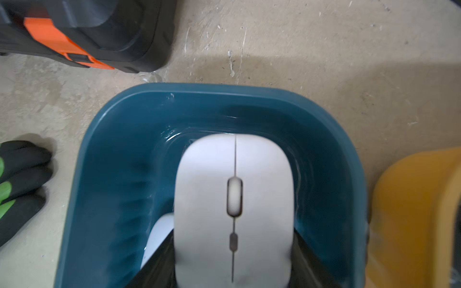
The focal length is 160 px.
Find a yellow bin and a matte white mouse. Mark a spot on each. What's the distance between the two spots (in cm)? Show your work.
Yellow bin: pixel (416, 194), depth ≈ 8.9 cm
Matte white mouse: pixel (234, 195), depth ≈ 7.2 cm
Difference in the image plane ≈ 10.1 cm
Depth difference = 8.9 − 7.2 = 1.7 cm
Straight-line distance = √(difference in the image plane² + depth difference²) = √(10.1² + 1.7²) = 10.2 cm
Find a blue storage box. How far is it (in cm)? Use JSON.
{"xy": [141, 132], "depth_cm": 13.3}
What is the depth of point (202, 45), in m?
0.17
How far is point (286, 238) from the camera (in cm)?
7.3
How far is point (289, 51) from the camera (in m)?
0.15
